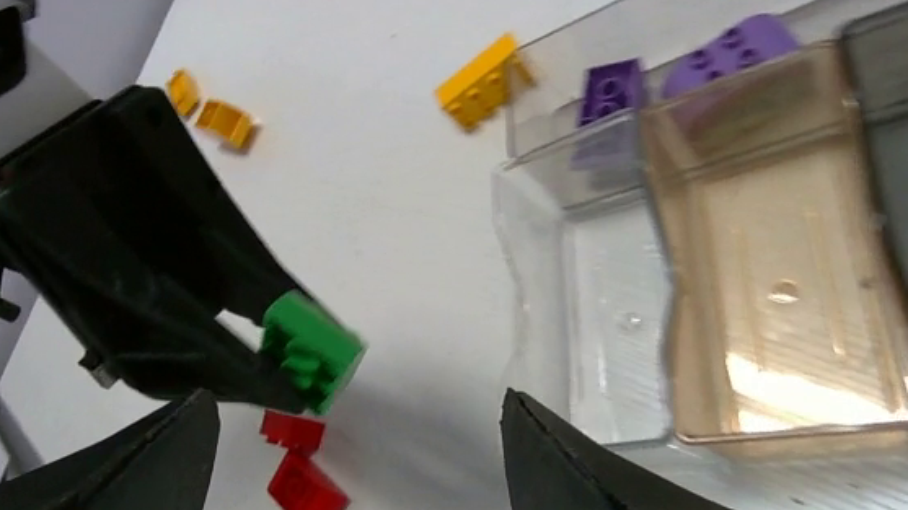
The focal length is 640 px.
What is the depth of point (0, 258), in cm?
29.7
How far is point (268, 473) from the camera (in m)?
0.485
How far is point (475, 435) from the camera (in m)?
0.381
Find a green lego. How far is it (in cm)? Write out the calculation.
Position in the image: (318, 352)
Endpoints: (264, 318), (346, 382)
Span in the image = √((346 − 264)² + (382 − 318)²) = 104 px
Actual span ≈ 3.5 cm
Distance from the camera = focal length × actual span ÷ span in the image = 640 × 3.5 ÷ 104 = 21.5 cm
